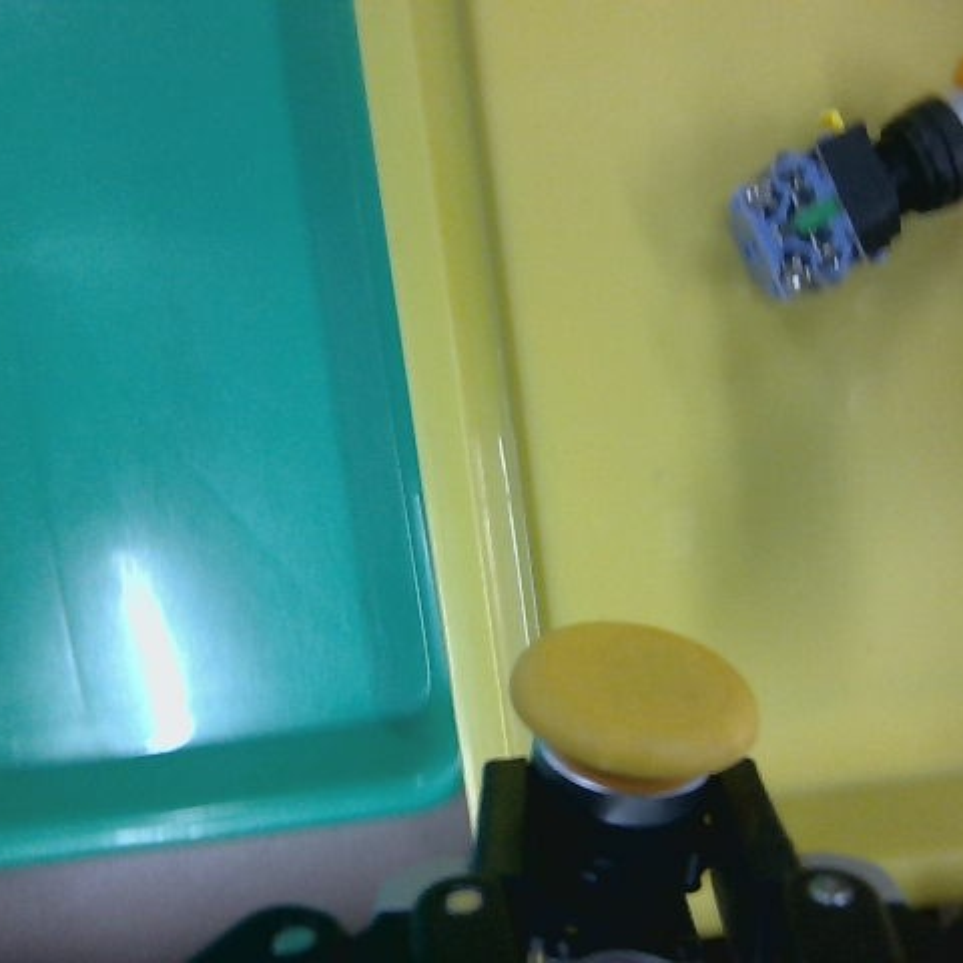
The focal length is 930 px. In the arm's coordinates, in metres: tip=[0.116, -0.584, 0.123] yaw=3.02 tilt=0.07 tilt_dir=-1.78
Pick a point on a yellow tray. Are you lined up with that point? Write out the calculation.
Yellow tray: pixel (899, 486)
Where the gripper would land: (618, 817)
Offset right in the picture ≈ 0.094 m
Offset up in the picture ≈ 0.050 m
Picture right, in the arm's axes = (cos(yaw), sin(yaw)) = (cos(3.02), sin(3.02)) = (-0.993, 0.121)
Picture up, in the arm's axes = (-sin(yaw), cos(yaw)) = (-0.121, -0.993)
Move = offset right * picture right + offset up * picture up = 0.094 * (-0.993, 0.121) + 0.050 * (-0.121, -0.993) = (-0.099, -0.038) m
Target = tip + move = (0.116, -0.584) + (-0.099, -0.038) = (0.017, -0.622) m
Distance to move = sqrt((-0.099)^2 + (-0.038)^2) = 0.106 m
Lined up (within 0.02 m)? 0.106 >= 0.02, so no
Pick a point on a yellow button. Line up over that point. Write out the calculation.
Yellow button: pixel (632, 703)
Where the gripper would land: (618, 817)
Offset right in the picture ≈ 0.001 m
Offset up in the picture ≈ 0.023 m
Picture right, in the arm's axes = (cos(yaw), sin(yaw)) = (cos(3.02), sin(3.02)) = (-0.993, 0.121)
Picture up, in the arm's axes = (-sin(yaw), cos(yaw)) = (-0.121, -0.993)
Move = offset right * picture right + offset up * picture up = 0.001 * (-0.993, 0.121) + 0.023 * (-0.121, -0.993) = (-0.004, -0.023) m
Target = tip + move = (0.116, -0.584) + (-0.004, -0.023) = (0.112, -0.607) m
Distance to move = sqrt((-0.004)^2 + (-0.023)^2) = 0.023 m
Lined up already (within 0.02 m)? 0.023 >= 0.02, so no
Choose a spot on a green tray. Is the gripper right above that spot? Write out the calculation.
Green tray: pixel (173, 622)
Where the gripper would land: (618, 817)
Offset right in the picture ≈ -0.125 m
Offset up in the picture ≈ 0.013 m
Picture right, in the arm's axes = (cos(yaw), sin(yaw)) = (cos(3.02), sin(3.02)) = (-0.993, 0.121)
Picture up, in the arm's axes = (-sin(yaw), cos(yaw)) = (-0.121, -0.993)
Move = offset right * picture right + offset up * picture up = -0.125 * (-0.993, 0.121) + 0.013 * (-0.121, -0.993) = (0.123, -0.028) m
Target = tip + move = (0.116, -0.584) + (0.123, -0.028) = (0.239, -0.612) m
Distance to move = sqrt(0.123^2 + (-0.028)^2) = 0.126 m
Lined up (within 0.02 m)? 0.126 >= 0.02, so no
